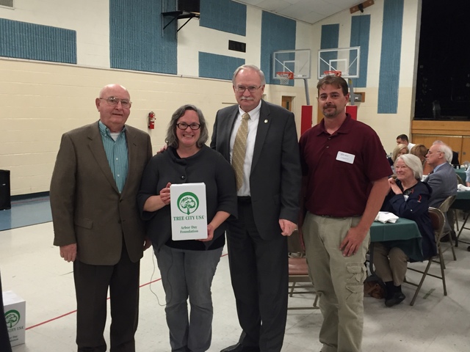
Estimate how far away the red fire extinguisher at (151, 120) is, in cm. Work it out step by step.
Opposite edges: (152, 111), (151, 129)
Actual size ~ 39.5 cm
Size in pixels = sqrt((152 - 151)**2 + (129 - 111)**2) = 18 px
Focal length ~ 440 px
Distance from the camera = focal length * actual size / size in pixels = 440 * 39.5 / 18 = 965.6 cm
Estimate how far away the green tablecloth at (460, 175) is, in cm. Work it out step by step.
Opposite edges: (461, 168), (463, 184)
Actual size ~ 25.0 cm
Size in pixels = sqrt((463 - 461)**2 + (184 - 168)**2) = 16 px
Distance from the camera = focal length * actual size / size in pixels = 440 * 25.0 / 16 = 687.5 cm
